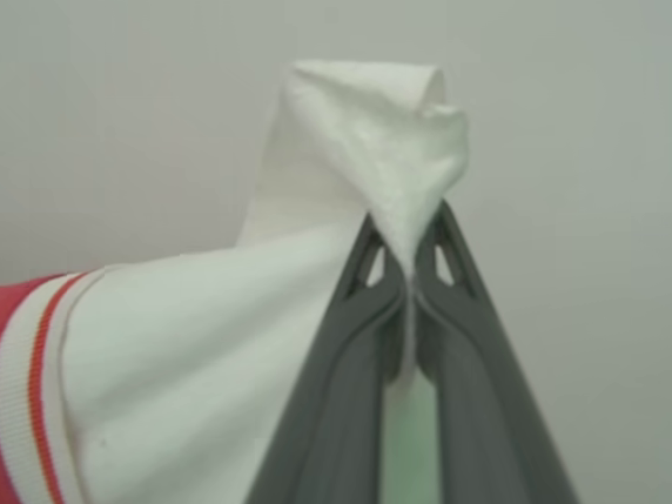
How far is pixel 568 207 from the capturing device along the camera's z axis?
1.114 ft

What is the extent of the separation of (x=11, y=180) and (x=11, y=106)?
4.9 cm

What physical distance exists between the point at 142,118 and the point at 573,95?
26.2 cm

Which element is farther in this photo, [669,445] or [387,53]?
[669,445]

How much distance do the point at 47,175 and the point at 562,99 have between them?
327 mm

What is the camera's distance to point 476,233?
356mm

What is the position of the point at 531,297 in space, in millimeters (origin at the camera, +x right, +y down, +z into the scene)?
(127, 30, 366)

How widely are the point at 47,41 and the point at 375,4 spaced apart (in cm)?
20.0

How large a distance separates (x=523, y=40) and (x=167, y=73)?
21.3 cm

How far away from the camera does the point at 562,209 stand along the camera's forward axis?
1.118ft

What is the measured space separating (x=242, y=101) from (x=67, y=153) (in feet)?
0.40

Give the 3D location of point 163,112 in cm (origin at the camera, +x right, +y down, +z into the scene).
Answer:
(-10.5, -8.7, 35.7)

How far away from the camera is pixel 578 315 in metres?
0.37

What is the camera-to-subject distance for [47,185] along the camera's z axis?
1.274 feet

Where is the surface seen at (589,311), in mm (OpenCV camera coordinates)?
(165, 39, 364)

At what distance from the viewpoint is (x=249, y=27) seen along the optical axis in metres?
0.33

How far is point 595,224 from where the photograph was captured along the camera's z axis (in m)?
0.34

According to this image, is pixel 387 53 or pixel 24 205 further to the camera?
pixel 24 205

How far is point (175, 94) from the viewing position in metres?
0.35

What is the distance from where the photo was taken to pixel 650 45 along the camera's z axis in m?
0.30
